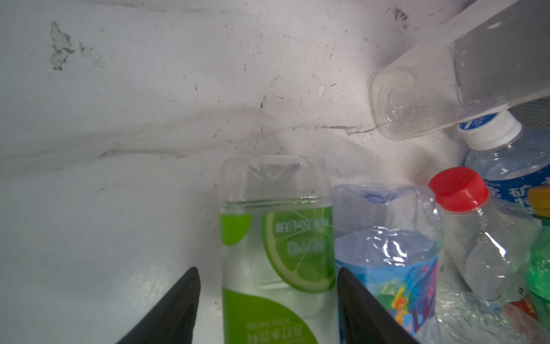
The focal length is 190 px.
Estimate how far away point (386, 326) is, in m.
0.061
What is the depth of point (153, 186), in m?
0.124
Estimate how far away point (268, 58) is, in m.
0.151
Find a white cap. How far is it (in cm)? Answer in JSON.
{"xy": [491, 130], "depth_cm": 14.8}
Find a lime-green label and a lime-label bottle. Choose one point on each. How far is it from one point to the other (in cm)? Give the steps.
Lime-green label: at (298, 233), depth ≈ 8.8 cm
Lime-label bottle: at (276, 210), depth ≈ 8.8 cm
Gap across the image ≈ 1.4 cm
Depth gap = 8.8 - 8.8 = 0.0 cm
Total distance = √(gap across the image² + depth gap²) = √(1.4² + 0.0²) = 1.4 cm
